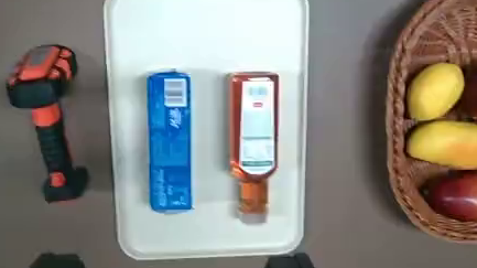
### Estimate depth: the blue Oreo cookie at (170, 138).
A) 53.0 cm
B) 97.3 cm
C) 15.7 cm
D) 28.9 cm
A

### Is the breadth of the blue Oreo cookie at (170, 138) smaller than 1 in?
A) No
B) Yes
A

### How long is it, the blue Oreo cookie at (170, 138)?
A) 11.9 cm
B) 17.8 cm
B

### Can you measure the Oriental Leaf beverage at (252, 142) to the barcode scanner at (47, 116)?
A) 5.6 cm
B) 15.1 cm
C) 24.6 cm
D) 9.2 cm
C

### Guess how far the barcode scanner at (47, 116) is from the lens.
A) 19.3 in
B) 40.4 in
A

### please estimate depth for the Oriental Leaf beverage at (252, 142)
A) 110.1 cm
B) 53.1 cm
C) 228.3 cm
B

